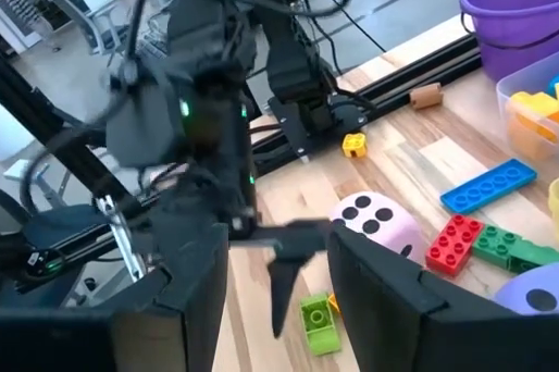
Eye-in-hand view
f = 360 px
- Tell me which way, left or right, the TCP should go for the blue block at column 512, row 175.
- Right.
- Tell me which way, left or right, the TCP should go for the pink die at column 368, row 212.
- Right.
- Tell me which way, left or right, the TCP should go for the purple die at column 551, row 289.
- Right.
- Tell me which way, left or right, the TCP should go for the green block at column 317, row 315.
- Right.
